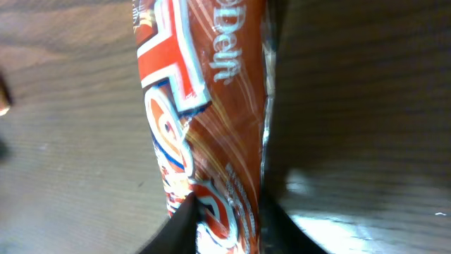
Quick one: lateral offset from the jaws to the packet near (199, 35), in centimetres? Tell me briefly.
Estimate: 0.6 cm left.
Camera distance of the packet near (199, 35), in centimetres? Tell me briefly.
Roughly 6.5 cm.
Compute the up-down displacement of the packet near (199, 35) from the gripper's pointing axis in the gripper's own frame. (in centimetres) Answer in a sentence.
Go 6.7 cm up.
